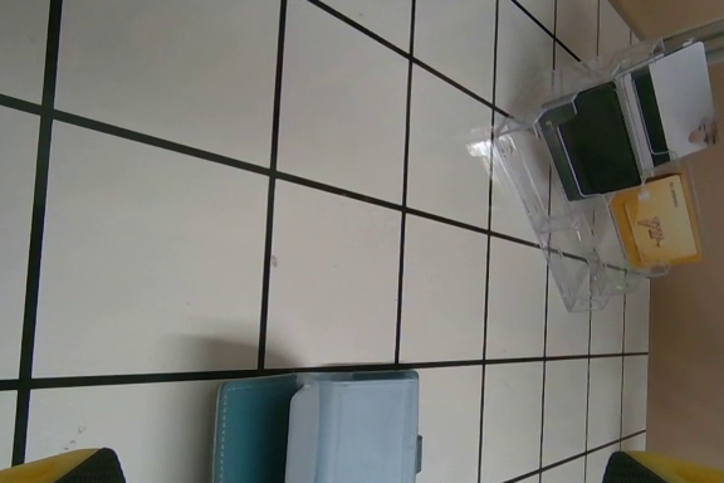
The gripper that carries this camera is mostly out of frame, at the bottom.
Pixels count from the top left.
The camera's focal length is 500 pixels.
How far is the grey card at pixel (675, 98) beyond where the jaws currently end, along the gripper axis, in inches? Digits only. 13.5
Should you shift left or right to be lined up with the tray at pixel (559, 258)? right
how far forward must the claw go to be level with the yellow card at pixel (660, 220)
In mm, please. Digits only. 347
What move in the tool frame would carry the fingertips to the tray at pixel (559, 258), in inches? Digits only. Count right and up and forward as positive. 7.5, -4.2, 14.4
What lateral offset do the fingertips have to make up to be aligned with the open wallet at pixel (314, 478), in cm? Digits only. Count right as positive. -2.3
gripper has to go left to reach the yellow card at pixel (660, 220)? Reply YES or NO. NO
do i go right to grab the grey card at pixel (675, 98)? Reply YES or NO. YES
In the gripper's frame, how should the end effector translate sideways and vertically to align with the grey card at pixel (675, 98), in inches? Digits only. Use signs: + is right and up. 9.7, 1.5
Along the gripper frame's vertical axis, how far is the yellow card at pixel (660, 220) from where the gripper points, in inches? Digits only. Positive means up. -2.5
